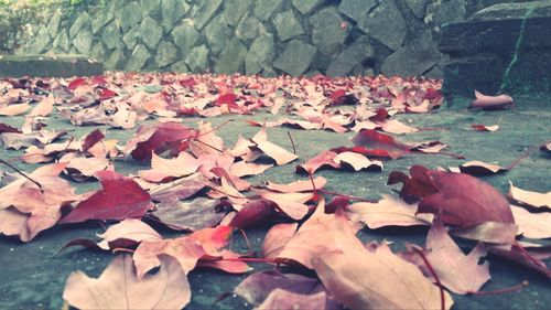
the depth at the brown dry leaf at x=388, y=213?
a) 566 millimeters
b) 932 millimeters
a
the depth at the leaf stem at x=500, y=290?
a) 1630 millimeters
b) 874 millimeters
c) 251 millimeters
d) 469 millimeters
d
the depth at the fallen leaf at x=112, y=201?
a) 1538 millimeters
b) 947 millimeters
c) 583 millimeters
c
